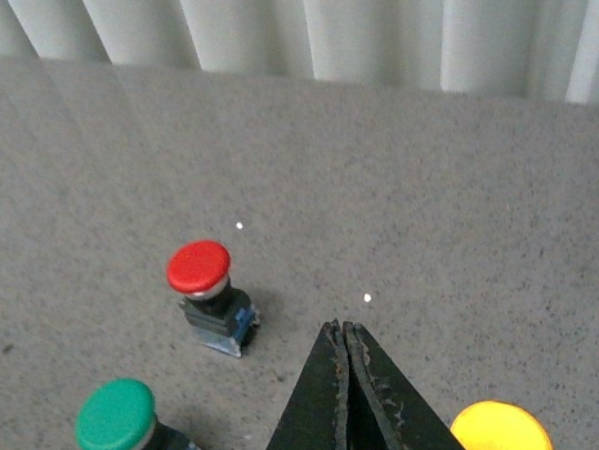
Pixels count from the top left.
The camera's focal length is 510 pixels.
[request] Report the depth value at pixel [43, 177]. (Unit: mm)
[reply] Around 524 mm.
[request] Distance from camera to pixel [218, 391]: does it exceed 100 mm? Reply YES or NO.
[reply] YES.
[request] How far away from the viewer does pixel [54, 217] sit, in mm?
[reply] Around 474 mm.
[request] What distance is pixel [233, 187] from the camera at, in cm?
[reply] Around 46.0 cm.
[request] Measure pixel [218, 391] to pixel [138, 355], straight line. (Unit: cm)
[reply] Around 6.8 cm.
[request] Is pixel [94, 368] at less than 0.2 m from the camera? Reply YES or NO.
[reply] NO.
